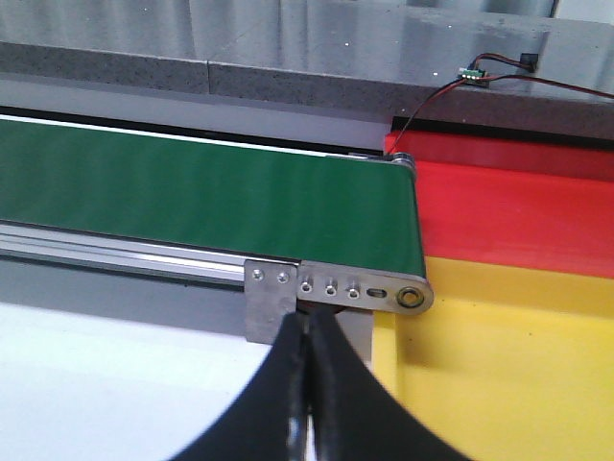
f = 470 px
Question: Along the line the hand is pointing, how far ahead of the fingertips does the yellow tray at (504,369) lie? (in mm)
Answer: 160 millimetres

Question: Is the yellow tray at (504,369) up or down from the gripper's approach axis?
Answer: down

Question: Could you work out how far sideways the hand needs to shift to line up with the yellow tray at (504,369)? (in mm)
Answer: 126 millimetres right

